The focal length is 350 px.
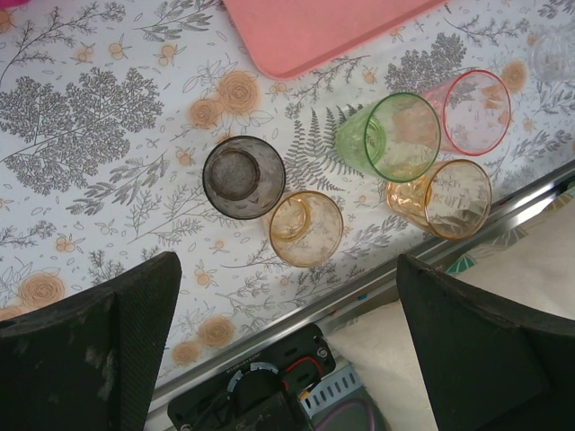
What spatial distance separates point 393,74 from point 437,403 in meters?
0.39

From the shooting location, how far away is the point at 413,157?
36.5 cm

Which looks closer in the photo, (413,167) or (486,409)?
(486,409)

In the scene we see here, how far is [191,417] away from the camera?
1.327 ft

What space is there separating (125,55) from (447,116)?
0.35 meters

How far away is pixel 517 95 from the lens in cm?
46.5

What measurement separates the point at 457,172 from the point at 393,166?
0.211 feet

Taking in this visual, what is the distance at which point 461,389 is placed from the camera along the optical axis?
0.10 meters

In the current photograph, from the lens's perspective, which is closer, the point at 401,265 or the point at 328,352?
the point at 401,265

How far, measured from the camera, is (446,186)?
378mm

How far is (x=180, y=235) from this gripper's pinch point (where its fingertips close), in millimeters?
252

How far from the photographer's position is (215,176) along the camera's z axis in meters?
0.37

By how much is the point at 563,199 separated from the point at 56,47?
22.66 inches

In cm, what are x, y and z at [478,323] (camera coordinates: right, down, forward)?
(5.0, 2.8, 9.0)

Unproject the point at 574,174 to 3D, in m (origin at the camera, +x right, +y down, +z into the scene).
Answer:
(0.422, -0.060, 0.505)

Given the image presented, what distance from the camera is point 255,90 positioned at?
0.37 m

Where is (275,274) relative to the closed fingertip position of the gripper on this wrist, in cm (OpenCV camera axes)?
(-1.1, 4.9, 26.2)

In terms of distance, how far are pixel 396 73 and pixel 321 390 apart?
40.4cm

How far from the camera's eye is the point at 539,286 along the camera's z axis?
36.2 centimetres

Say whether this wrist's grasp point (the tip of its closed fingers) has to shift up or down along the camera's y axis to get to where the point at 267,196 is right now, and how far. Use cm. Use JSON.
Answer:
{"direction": "up", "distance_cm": 3.8}

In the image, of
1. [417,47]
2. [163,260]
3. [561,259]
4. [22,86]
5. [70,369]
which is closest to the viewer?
[70,369]

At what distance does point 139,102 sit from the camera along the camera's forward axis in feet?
1.13

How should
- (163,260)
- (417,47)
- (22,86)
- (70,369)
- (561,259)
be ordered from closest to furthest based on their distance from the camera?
(70,369)
(163,260)
(22,86)
(561,259)
(417,47)

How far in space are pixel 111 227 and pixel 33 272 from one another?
8.5cm

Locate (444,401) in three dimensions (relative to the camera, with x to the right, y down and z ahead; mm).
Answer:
(49, 57, 107)

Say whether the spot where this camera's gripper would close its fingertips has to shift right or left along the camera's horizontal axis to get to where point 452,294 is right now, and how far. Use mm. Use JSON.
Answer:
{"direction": "right", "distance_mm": 49}

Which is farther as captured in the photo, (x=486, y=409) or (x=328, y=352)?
(x=328, y=352)
